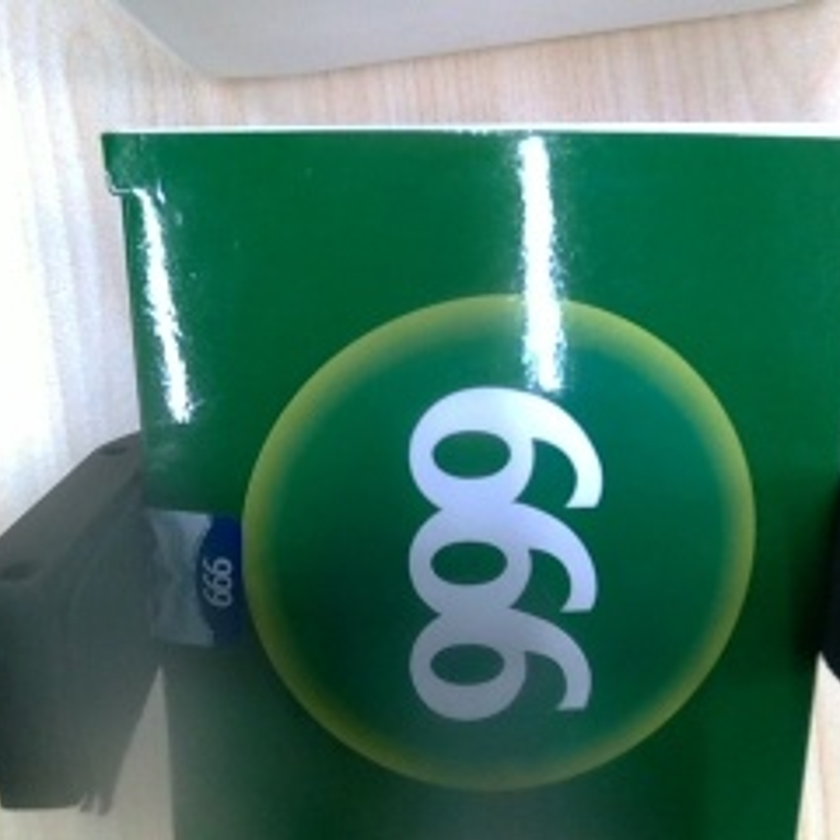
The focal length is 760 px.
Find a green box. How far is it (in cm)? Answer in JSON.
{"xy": [495, 330], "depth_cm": 7.6}
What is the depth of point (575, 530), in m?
0.079
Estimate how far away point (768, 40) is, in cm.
16.6
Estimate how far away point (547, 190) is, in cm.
7.3
